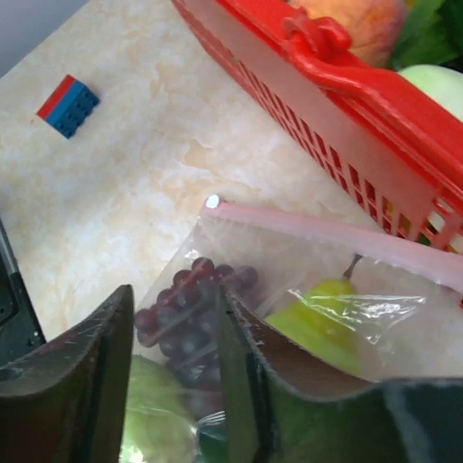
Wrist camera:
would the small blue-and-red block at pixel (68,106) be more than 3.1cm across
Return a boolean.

true

